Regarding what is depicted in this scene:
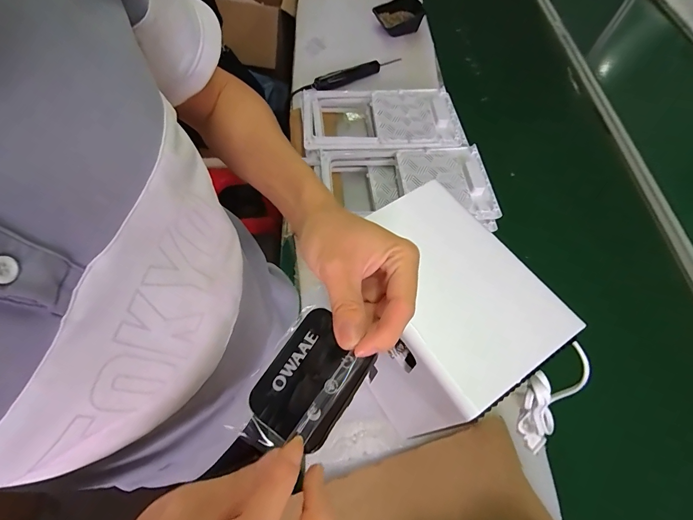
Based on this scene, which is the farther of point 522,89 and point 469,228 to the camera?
point 522,89

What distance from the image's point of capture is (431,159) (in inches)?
30.46

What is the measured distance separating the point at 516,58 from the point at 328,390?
171.8 centimetres

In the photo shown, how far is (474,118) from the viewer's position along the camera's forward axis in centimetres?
118.2

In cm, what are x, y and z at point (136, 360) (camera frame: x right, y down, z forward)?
(-12.8, 6.1, 21.6)

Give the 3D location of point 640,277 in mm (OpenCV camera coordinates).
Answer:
(657, 40, 790)

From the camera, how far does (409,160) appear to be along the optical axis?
30.52 inches

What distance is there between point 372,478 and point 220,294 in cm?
44.3

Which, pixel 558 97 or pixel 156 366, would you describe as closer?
pixel 156 366

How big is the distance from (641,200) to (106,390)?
3.493ft

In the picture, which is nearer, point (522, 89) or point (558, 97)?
point (558, 97)

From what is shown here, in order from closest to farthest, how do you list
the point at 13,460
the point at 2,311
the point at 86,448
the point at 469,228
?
the point at 2,311 < the point at 13,460 < the point at 86,448 < the point at 469,228

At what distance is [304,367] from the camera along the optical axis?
0.792ft

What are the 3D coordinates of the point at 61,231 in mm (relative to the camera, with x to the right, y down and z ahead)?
(-137, -14, 170)

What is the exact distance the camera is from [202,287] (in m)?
0.263

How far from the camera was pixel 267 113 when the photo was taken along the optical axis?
0.384 meters

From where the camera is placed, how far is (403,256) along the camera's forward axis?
0.252 metres

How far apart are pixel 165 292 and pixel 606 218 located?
3.442 feet

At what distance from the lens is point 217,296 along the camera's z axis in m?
0.281

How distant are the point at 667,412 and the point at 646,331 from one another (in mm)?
165

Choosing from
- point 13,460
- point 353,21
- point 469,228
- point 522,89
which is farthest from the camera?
point 522,89

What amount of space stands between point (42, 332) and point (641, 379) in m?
1.026

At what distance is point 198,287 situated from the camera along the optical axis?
0.259 m
